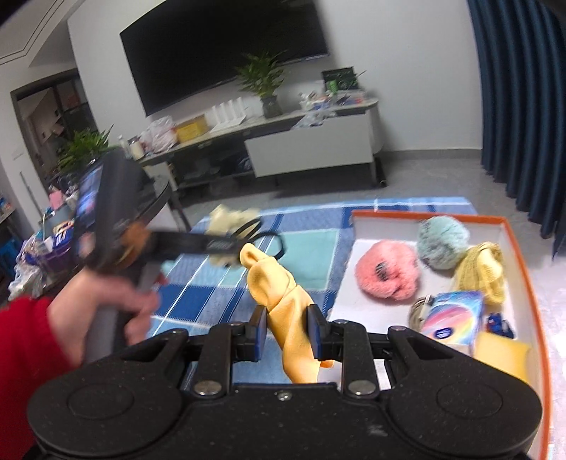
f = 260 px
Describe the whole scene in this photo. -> A black gripper holds a yellow cloth above a table with a blue checked covering, beside a shallow tray of soft and small items. A hand with a red sleeve holds a dark device at the left. Behind them is a room with a long desk, a plant, a large wall screen and dark blue curtains.
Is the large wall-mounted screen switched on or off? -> It looks switched off
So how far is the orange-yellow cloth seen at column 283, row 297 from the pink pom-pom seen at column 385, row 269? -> 0.168 metres
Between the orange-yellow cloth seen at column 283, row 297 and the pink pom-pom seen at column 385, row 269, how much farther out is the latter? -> 0.130 metres
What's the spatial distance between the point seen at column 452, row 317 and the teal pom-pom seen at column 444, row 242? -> 0.097 metres
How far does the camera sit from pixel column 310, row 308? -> 0.126 metres
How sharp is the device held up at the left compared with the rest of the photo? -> It is noticeably blurred, while much of the rest of the photo is fairly clear.
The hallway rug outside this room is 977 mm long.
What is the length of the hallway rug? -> 977 mm
